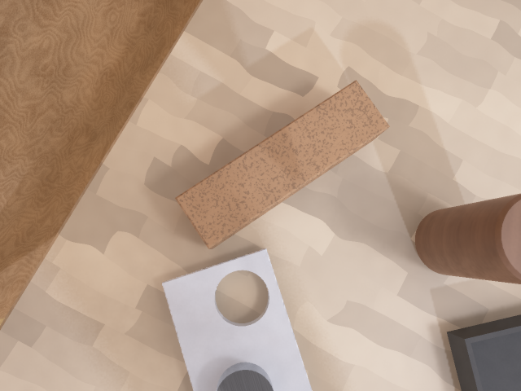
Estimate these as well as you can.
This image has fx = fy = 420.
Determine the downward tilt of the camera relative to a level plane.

82 deg.

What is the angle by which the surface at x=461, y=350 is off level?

90 deg.

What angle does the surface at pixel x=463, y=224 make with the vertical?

0 deg.

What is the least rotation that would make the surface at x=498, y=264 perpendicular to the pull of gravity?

90 deg.

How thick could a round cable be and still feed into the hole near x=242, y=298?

2.7 centimetres.

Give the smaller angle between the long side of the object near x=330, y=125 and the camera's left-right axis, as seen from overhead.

34 deg.

